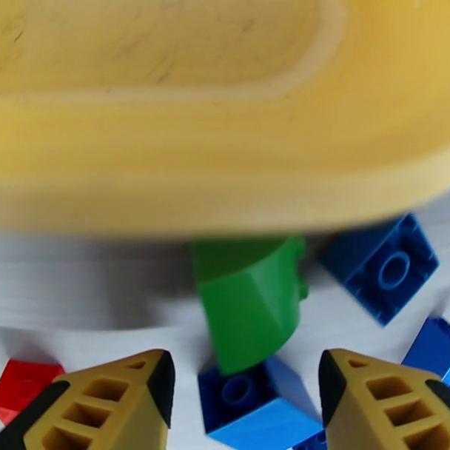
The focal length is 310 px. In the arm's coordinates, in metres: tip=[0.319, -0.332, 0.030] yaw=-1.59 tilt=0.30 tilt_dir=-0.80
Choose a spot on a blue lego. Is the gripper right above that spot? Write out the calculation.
Blue lego: pixel (257, 403)
Where the gripper would land: (230, 333)
Offset right in the picture ≈ 0.004 m
Offset up in the picture ≈ -0.013 m
Picture right, in the arm's axes = (cos(yaw), sin(yaw)) = (cos(-1.59), sin(-1.59)) = (-0.019, -1.000)
Picture up, in the arm's axes = (-sin(yaw), cos(yaw)) = (1.000, -0.019)
Move = offset right × picture right + offset up × picture up = 0.004 × (-0.019, -1.000) + (-0.013) × (1.000, -0.019) = (-0.013, -0.004) m
Target = tip + move = (0.319, -0.332) + (-0.013, -0.004) = (0.306, -0.336) m
Distance to move = √((-0.013)² + (-0.004)²) = 0.014 m
Lined up (within 0.02 m)? 0.014 < 0.02, so yes
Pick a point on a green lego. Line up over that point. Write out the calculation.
Green lego: pixel (249, 300)
Where the gripper would land: (230, 333)
Offset right in the picture ≈ -0.001 m
Offset up in the picture ≈ 0.033 m
Picture right, in the arm's axes = (cos(yaw), sin(yaw)) = (cos(-1.59), sin(-1.59)) = (-0.019, -1.000)
Picture up, in the arm's axes = (-sin(yaw), cos(yaw)) = (1.000, -0.019)
Move = offset right × picture right + offset up × picture up = -0.001 × (-0.019, -1.000) + 0.033 × (1.000, -0.019) = (0.033, 0.000) m
Target = tip + move = (0.319, -0.332) + (0.033, 0.000) = (0.352, -0.332) m
Distance to move = √(0.033² + 0.000²) = 0.033 m
Lined up before moving (within 0.02 m)? 0.033 ≥ 0.02, so no
